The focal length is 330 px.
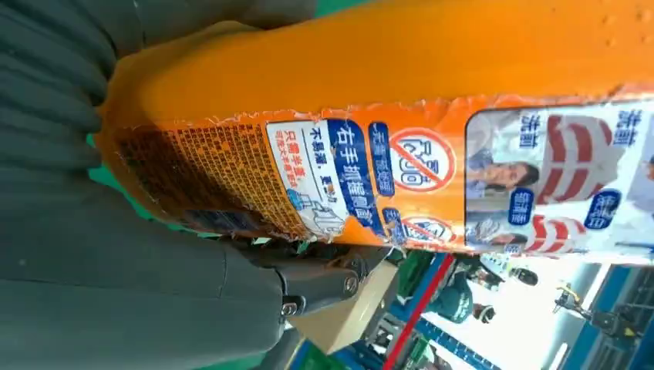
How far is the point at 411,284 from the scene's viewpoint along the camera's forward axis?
8.031 ft

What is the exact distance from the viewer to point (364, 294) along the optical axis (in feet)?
2.295
